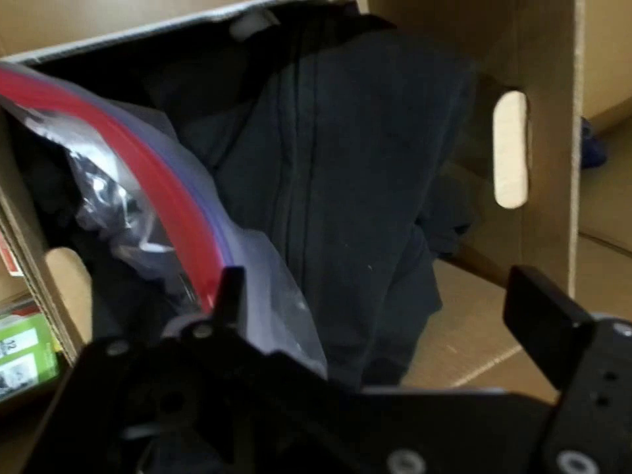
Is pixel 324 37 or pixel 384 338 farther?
pixel 384 338

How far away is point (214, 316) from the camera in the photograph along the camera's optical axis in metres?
0.124

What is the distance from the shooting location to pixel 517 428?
0.293ft

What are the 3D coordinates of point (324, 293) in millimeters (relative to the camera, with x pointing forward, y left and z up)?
(383, -7, -45)

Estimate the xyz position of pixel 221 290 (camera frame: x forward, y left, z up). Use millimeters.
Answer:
(137, 27, -15)

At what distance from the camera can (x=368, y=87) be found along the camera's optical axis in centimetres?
33.7

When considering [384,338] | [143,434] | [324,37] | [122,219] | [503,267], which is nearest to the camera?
[143,434]

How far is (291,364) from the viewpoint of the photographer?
0.095 m

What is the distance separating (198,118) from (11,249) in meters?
0.187

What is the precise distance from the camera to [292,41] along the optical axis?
1.169 ft

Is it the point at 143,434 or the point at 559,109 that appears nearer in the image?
the point at 143,434

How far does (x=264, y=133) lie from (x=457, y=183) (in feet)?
0.635

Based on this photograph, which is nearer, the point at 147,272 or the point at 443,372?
the point at 147,272

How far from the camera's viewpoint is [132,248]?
309mm

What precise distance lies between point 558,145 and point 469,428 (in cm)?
35.2

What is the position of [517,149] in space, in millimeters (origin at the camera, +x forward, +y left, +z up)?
(421, -170, 75)

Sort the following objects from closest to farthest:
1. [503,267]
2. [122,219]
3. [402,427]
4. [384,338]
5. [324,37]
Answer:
[402,427] < [122,219] < [324,37] < [384,338] < [503,267]

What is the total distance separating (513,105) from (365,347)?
0.230 metres

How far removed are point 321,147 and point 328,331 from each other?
147mm

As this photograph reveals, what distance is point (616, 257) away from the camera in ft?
1.812

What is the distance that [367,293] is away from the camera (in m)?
0.387

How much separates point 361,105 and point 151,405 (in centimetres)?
27.4

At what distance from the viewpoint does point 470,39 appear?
404 mm
